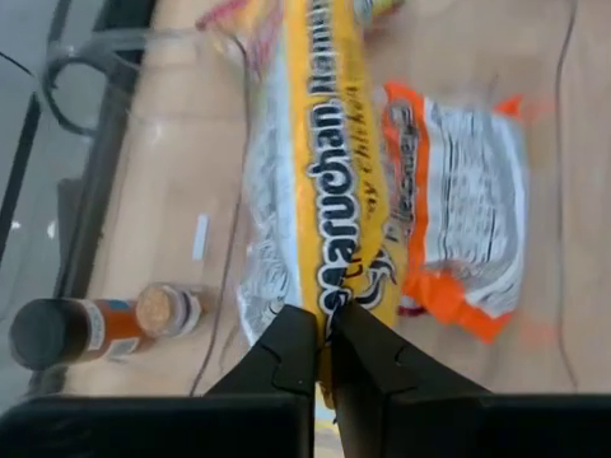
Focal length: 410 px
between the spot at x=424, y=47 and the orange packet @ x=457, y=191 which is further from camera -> spot at x=424, y=47
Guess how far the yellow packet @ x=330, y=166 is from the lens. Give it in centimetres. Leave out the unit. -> 9.9
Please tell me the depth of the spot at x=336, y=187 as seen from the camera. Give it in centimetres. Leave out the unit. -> 9.8
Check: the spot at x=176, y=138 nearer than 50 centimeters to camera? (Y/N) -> Y
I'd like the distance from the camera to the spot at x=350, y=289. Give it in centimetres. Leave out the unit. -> 9.4
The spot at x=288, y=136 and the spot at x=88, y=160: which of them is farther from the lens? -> spot at x=88, y=160
